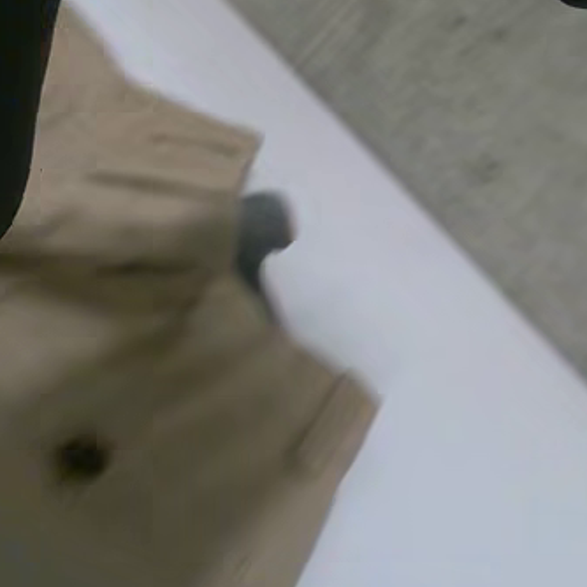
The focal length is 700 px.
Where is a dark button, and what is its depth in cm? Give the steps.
Position in the image: (81, 456)
Edge pixels: (81, 436), (81, 480)
Size in the image = 480 - 436 = 44 px
Physical size ≈ 1.6 cm
Distance from the camera = focal length × physical size / size in the image = 700 × 1.6 / 44 = 25.5 cm
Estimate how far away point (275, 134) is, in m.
0.566
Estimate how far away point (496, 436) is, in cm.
45.2
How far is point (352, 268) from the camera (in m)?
0.491
